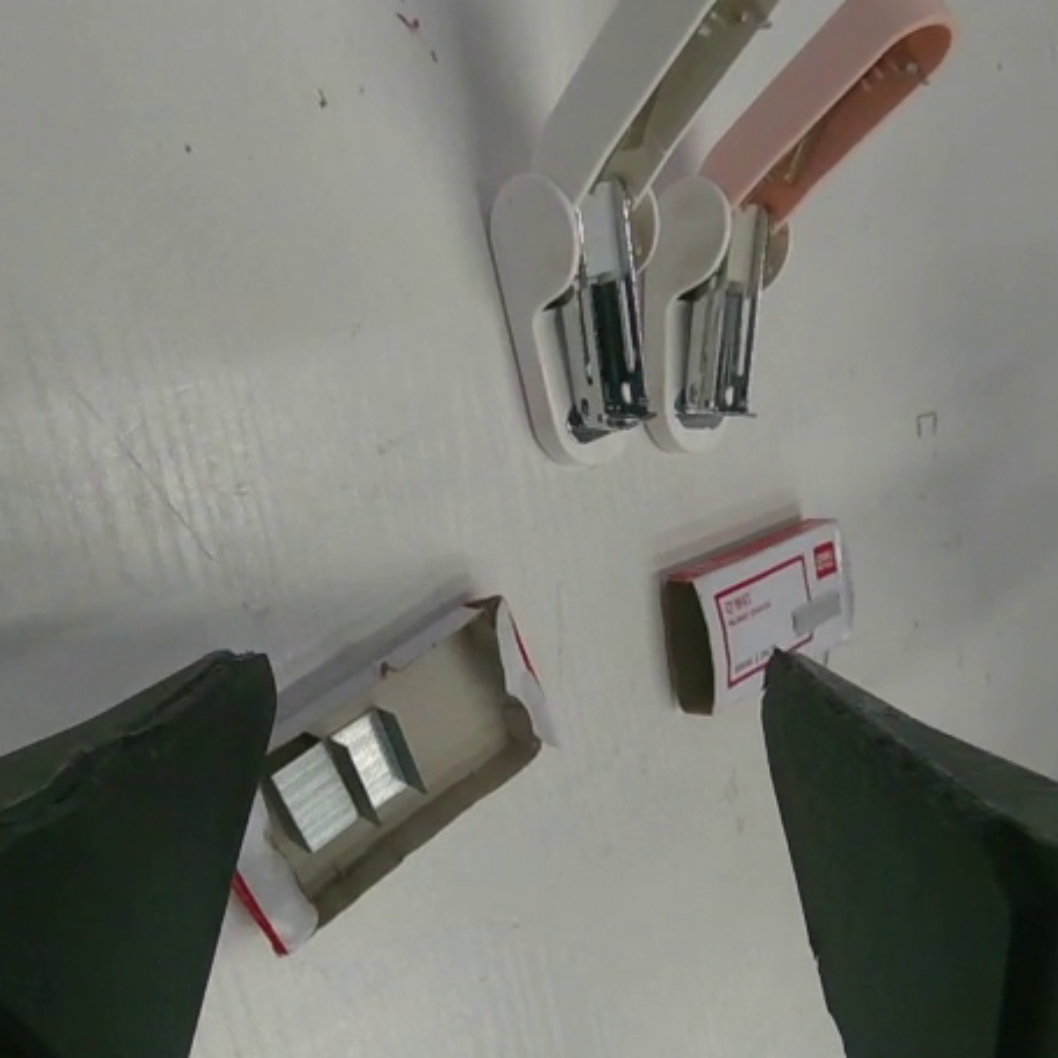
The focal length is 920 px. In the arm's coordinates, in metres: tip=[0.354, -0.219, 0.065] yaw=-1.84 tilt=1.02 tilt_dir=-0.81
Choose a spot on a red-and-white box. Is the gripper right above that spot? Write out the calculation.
Red-and-white box: pixel (775, 591)
Spot straight below the gripper: (356, 636)
Gap right in the image ≈ 0.126 m
Gap up in the image ≈ 0.004 m
Image right, in the arm's axes = (cos(yaw), sin(yaw)) = (cos(-1.84), sin(-1.84)) = (-0.266, -0.964)
Image up, in the arm's axes = (-sin(yaw), cos(yaw)) = (0.964, -0.266)
Move = gap right × image right + gap up × image up = 0.126 × (-0.266, -0.964) + 0.004 × (0.964, -0.266) = (-0.030, -0.123) m
Goal = tip + move = (0.354, -0.219) + (-0.030, -0.123) = (0.324, -0.342) m
Distance to move = √((-0.030)² + (-0.123)²) = 0.127 m
Lined up (within 0.02 m)? 0.127 ≥ 0.02, so no
